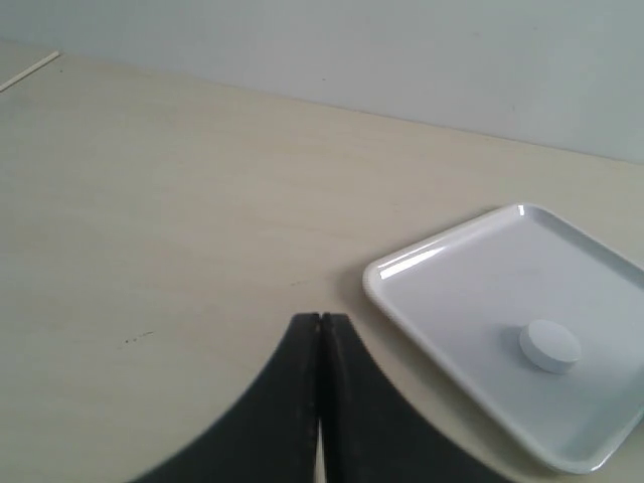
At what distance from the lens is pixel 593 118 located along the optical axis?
662mm

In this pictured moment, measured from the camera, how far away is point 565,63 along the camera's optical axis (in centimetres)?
62.6

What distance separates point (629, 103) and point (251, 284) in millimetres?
563

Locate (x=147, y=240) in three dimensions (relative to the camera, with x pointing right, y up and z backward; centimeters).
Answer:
(-13.6, -1.7, -39.3)

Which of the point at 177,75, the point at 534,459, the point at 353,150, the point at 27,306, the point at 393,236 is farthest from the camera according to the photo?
the point at 177,75

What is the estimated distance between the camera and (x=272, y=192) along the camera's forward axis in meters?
0.481

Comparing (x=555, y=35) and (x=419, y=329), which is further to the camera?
(x=555, y=35)

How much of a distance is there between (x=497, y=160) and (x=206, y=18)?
0.404 m

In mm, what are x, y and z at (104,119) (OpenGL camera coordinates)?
(-236, 109, -545)

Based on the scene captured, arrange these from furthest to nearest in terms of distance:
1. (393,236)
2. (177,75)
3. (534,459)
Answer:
(177,75) → (393,236) → (534,459)

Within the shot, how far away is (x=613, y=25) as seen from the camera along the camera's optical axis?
593mm

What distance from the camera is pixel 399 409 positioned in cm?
7.7

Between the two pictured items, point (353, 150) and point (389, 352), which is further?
point (353, 150)

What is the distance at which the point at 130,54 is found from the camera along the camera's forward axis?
670mm

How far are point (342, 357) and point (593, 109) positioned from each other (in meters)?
0.686

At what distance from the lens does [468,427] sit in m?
0.299

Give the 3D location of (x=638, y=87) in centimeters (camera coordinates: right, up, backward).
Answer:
(40.1, 16.7, -63.1)

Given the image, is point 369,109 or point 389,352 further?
point 369,109

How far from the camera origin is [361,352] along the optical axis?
96 mm

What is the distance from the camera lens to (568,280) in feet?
1.409

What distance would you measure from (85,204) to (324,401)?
379 millimetres

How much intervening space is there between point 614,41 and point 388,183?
1.113ft

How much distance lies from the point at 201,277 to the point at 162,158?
0.180m
